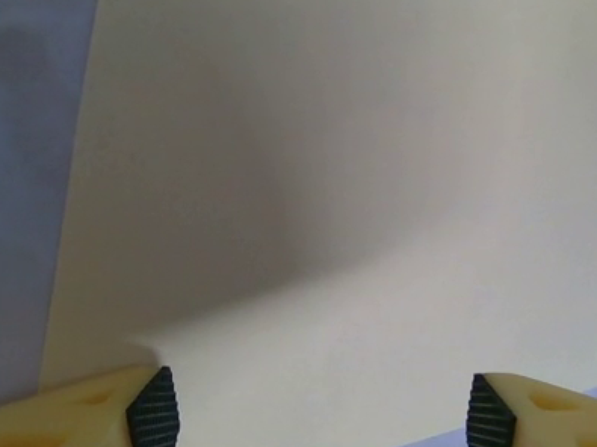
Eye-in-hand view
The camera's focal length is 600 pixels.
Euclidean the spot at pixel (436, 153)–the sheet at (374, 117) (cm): 1.9
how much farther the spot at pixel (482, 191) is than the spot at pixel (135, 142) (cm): 4.7
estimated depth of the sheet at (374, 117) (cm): 10.4
